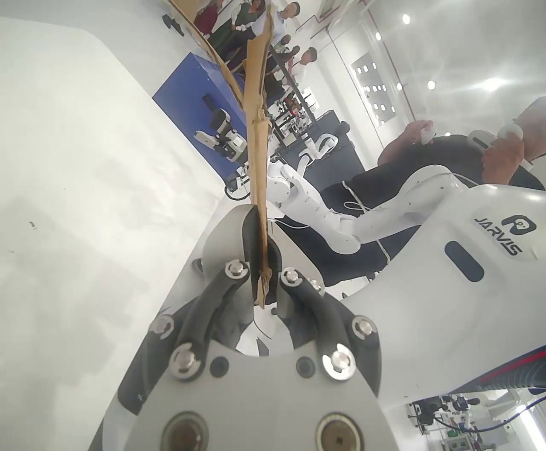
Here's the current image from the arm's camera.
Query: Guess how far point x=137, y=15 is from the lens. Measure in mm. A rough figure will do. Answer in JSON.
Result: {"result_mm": 2299}
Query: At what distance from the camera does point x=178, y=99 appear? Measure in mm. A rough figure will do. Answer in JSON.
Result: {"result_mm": 736}
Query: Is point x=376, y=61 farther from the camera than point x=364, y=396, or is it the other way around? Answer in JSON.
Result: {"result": "point x=376, y=61"}
